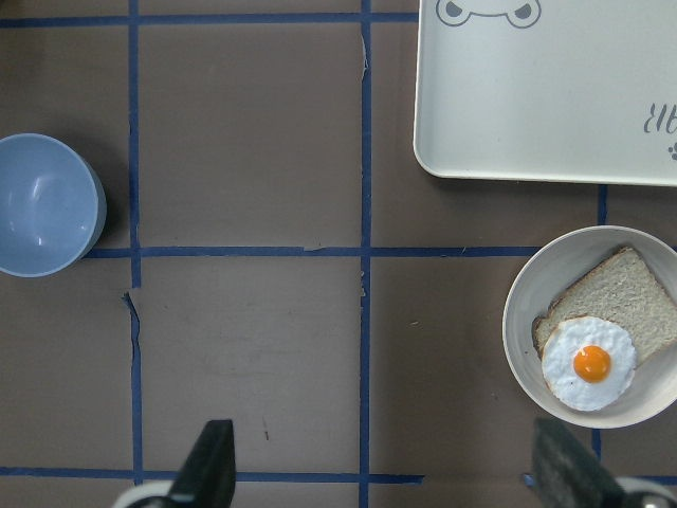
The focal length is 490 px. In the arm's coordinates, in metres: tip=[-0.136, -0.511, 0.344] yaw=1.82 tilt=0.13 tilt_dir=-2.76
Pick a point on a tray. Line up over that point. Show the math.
Tray: pixel (546, 90)
Where the gripper would land: (362, 315)
Offset right in the picture ≈ 0.189 m
Offset up in the picture ≈ 0.225 m
Picture right, in the arm's axes = (cos(yaw), sin(yaw)) = (cos(1.82), sin(1.82)) = (-0.247, 0.969)
Picture up, in the arm's axes = (-sin(yaw), cos(yaw)) = (-0.969, -0.247)
Move = offset right × picture right + offset up × picture up = 0.189 × (-0.247, 0.969) + 0.225 × (-0.969, -0.247) = (-0.265, 0.128) m
Target = tip + move = (-0.136, -0.511) + (-0.265, 0.128) = (-0.401, -0.383) m
Distance to move = √((-0.265)² + 0.128²) = 0.294 m
Lined up to begin with (within 0.02 m)? 0.294 ≥ 0.02, so no
